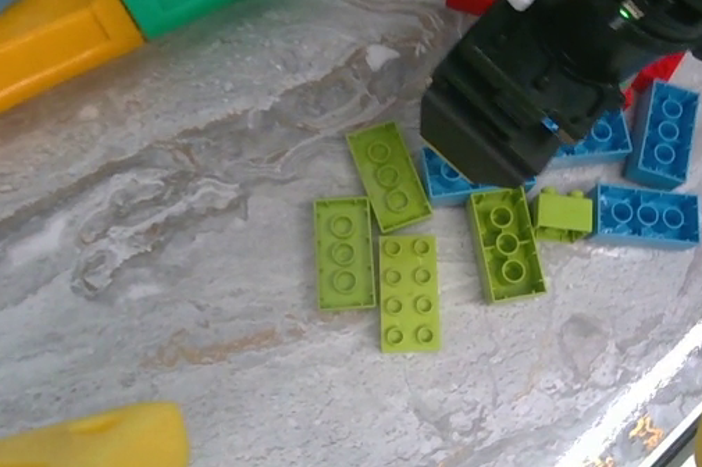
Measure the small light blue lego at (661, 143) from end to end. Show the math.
True span ≈ 6.8 cm
Edge pixels: (653, 186), (672, 85)
Span in pixels = √((672 - 653)² + (186 - 85)²) = 103 px
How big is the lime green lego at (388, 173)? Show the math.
True span ≈ 6.3 cm
Edge pixels: (371, 127), (407, 224)
Span in pixels = √((407 - 371)² + (224 - 127)²) = 103 px
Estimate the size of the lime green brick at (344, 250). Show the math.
True span ≈ 6.4 cm
Edge pixels: (342, 197), (347, 308)
Span in pixels = √((347 - 342)² + (308 - 197)²) = 111 px
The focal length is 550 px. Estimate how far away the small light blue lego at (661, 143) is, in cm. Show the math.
Distance = focal length · true span / span in pixels = 550 · 6.8 / 103 = 36.3 cm
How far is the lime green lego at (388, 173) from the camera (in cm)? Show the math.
Distance = focal length · true span / span in pixels = 550 · 6.3 / 103 = 33.6 cm
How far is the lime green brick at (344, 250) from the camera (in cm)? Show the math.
Distance = focal length · true span / span in pixels = 550 · 6.4 / 111 = 31.7 cm
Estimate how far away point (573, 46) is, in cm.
20.4
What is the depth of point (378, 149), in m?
0.33
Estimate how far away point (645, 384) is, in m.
0.32
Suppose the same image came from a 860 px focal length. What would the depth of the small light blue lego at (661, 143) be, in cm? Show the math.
Distance = focal length · true span / span in pixels = 860 · 6.8 / 103 = 56.8 cm
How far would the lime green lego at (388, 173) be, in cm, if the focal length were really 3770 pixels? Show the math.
Distance = focal length · true span / span in pixels = 3770 · 6.3 / 103 = 230.6 cm
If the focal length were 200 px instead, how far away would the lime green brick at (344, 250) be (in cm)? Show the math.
Distance = focal length · true span / span in pixels = 200 · 6.4 / 111 = 11.5 cm
